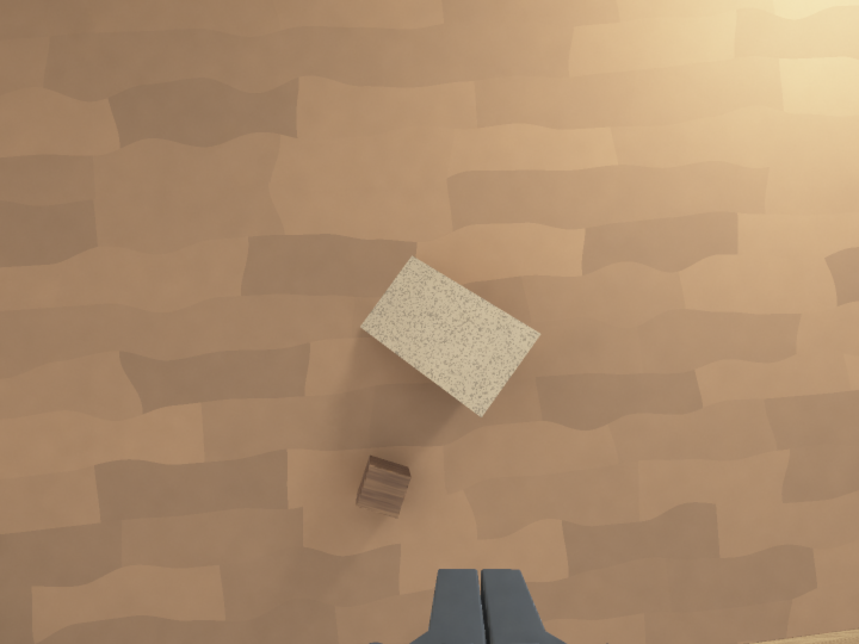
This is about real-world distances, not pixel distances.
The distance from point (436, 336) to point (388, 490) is 13.6 cm.
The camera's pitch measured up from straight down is 6 deg.
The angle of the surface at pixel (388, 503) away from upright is 90 deg.
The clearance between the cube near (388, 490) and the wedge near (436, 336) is 7.7 cm.
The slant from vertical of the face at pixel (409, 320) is 52 deg.
